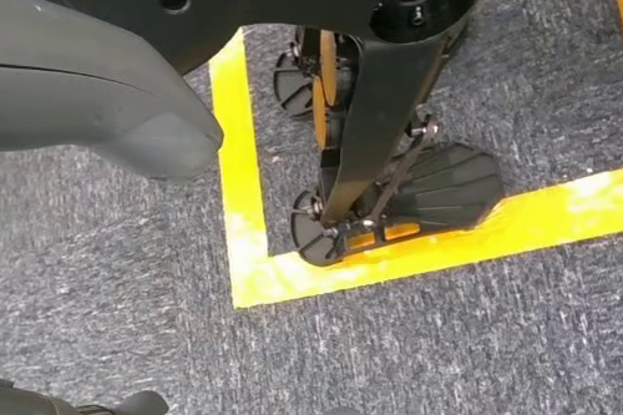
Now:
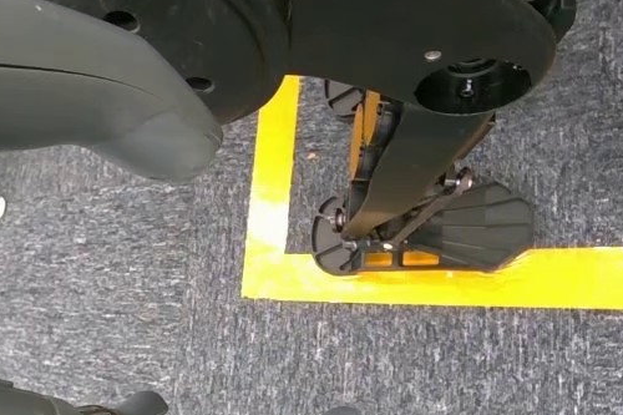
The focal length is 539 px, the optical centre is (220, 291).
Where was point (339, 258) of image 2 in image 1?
[323, 248]
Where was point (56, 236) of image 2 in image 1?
[38, 291]
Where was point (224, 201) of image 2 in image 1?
[199, 220]
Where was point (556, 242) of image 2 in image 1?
[526, 187]
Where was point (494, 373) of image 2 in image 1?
[497, 324]
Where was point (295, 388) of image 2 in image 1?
[306, 385]
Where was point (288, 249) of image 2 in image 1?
[271, 252]
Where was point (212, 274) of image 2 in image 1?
[201, 293]
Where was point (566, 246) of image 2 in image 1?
[536, 188]
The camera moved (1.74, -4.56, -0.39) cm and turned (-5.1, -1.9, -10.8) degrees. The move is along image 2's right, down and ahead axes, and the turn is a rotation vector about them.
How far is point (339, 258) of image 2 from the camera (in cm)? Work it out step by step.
In image 1: (323, 248)
Lens distortion: small
Without the rotation = (323, 248) rotated by (5.1, 1.9, 10.8) degrees = (354, 221)
Shift in y = 221 - 258 = -37 px
Pixels from centre = 221 - 291 = -70 px
Depth = (focal length × move down - pixels from centre × move ahead) / shift = (539 × (-4.56) - (-70) × (-0.39)) / (-37) = (-2457.84 - 27.3) / (-37) = -2485.14 / (-37) = 67.2 cm
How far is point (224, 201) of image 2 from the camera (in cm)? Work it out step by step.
In image 1: (199, 220)
Lens distortion: small
Without the rotation = (199, 220) rotated by (5.1, 1.9, 10.8) degrees = (235, 170)
Shift in y = 170 - 201 = -31 px
Pixels from centre = 170 - 291 = -121 px
Depth = (focal length × move down - pixels from centre × move ahead) / shift = (539 × (-4.56) - (-121) × (-0.39)) / (-31) = (-2457.84 - 47.19) / (-31) = -2505.03 / (-31) = 80.8 cm
